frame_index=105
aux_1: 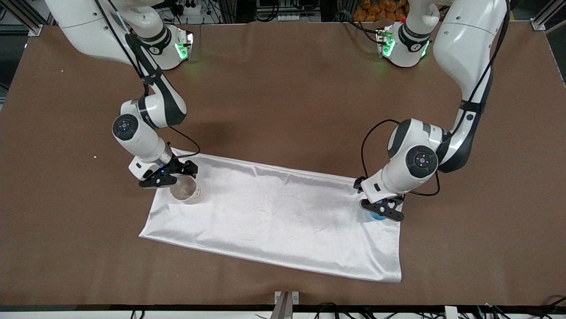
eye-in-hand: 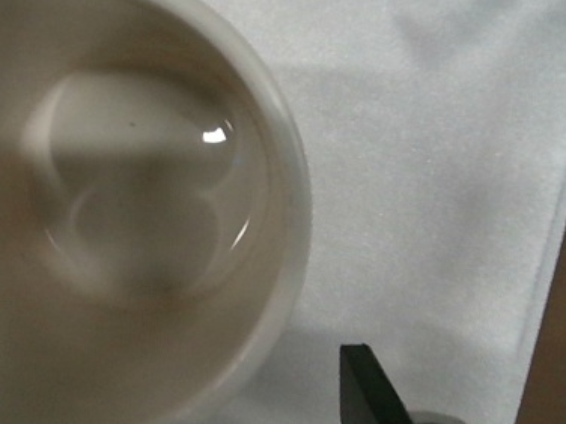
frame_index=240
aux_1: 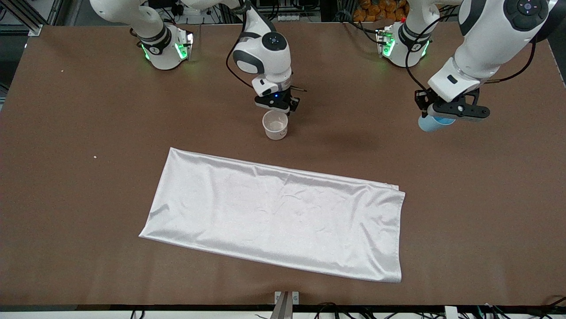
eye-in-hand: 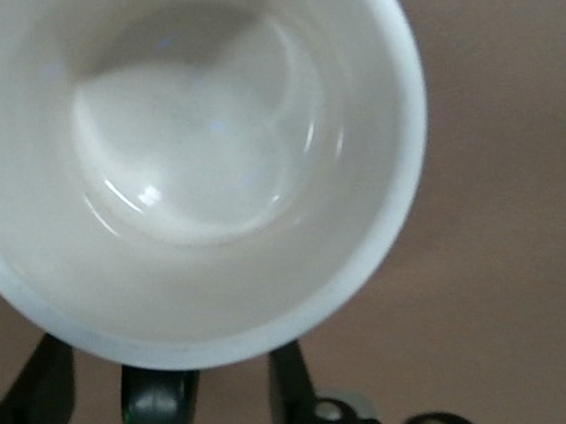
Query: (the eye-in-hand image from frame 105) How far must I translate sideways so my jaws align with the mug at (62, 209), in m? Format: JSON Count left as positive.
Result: {"left_m": 0.035}
